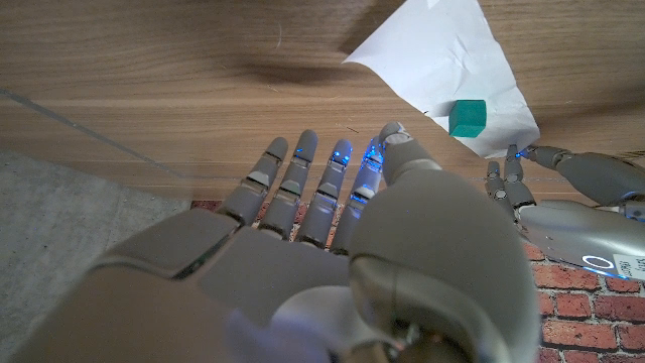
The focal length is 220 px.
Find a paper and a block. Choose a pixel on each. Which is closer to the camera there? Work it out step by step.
Paper: pixel (443, 61), depth ≈ 18.5 cm
Block: pixel (466, 116), depth ≈ 22.5 cm
Comparison: 18.5 < 22.5
Answer: paper
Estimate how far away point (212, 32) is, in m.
0.170
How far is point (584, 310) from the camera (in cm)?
63.4
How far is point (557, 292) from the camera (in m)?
0.646
